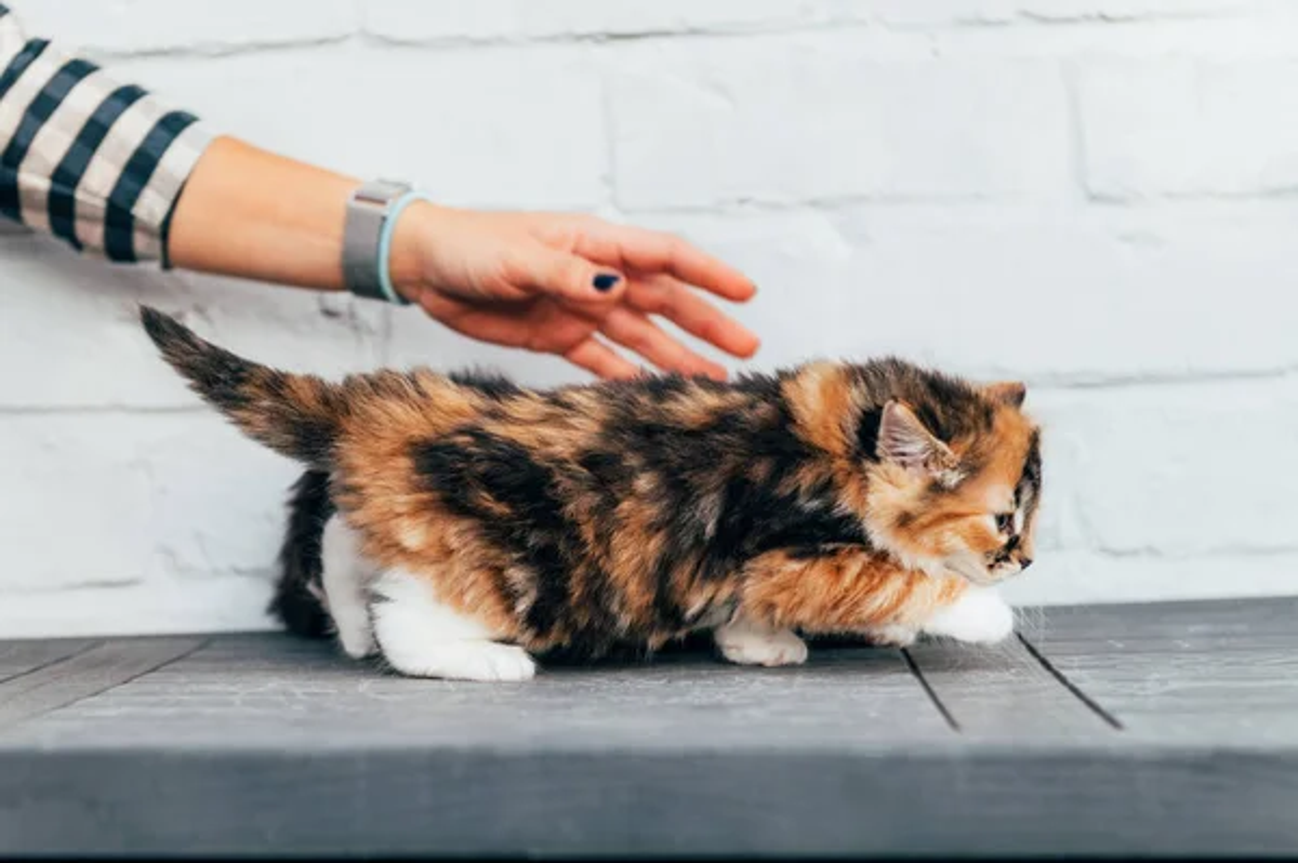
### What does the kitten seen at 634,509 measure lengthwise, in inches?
14.6 inches.

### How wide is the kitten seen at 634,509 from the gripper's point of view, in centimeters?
11.0 centimeters.

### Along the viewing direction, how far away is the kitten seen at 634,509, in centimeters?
90.0 centimeters.

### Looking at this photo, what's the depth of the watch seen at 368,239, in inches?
40.2 inches.

